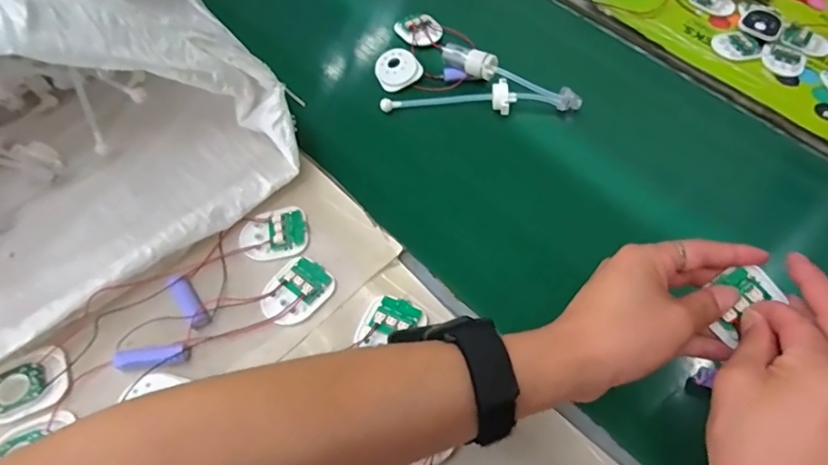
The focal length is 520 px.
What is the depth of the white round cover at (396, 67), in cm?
58.6
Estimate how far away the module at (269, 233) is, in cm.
45.4
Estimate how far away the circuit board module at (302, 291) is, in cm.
42.5
